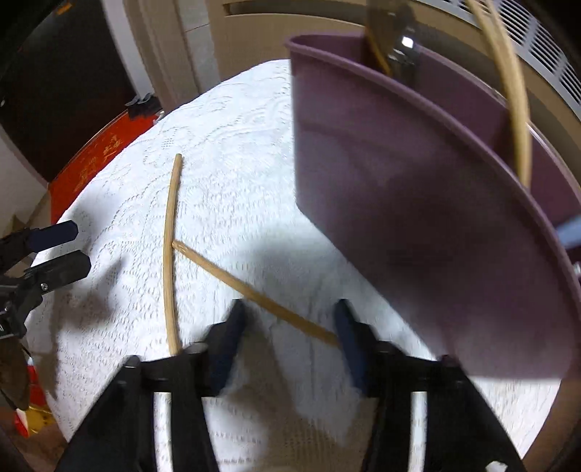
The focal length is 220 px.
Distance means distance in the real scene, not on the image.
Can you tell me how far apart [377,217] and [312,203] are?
0.049 meters

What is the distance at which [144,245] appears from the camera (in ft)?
0.468

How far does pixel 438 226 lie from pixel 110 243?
0.709ft

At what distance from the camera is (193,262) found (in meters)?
0.136

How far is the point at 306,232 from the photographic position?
14.2 centimetres

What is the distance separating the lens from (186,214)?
15.1 centimetres

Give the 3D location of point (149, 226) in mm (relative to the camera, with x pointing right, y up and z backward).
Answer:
(-108, 15, -149)

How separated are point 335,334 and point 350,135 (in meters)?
0.100

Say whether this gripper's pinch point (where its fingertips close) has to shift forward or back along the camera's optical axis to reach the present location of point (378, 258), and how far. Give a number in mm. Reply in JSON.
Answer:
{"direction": "back", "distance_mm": 23}

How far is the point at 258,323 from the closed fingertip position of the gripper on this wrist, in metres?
0.022

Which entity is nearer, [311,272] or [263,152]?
[311,272]

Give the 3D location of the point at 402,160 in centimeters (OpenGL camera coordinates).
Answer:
(3.5, 2.7, -6.0)

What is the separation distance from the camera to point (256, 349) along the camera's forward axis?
0.115m

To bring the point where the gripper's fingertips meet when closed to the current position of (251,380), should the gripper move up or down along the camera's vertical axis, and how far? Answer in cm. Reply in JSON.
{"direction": "down", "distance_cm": 3.8}

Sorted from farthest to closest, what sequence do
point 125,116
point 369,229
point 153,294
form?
point 125,116
point 153,294
point 369,229

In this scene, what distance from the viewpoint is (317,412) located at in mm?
99

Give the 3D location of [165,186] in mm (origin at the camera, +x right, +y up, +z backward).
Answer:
(-105, 51, -164)

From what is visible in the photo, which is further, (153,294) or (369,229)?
(153,294)

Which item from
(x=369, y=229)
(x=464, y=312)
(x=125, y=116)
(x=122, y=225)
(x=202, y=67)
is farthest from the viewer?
(x=125, y=116)

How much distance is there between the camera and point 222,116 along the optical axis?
19.8 cm

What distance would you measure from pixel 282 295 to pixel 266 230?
0.141ft

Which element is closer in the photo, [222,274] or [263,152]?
[222,274]

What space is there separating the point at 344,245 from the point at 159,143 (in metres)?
0.209

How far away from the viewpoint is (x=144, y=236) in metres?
0.146

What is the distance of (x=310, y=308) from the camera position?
0.406 feet

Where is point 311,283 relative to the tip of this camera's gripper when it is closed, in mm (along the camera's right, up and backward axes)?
(12, 15, 0)

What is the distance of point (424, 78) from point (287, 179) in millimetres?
118
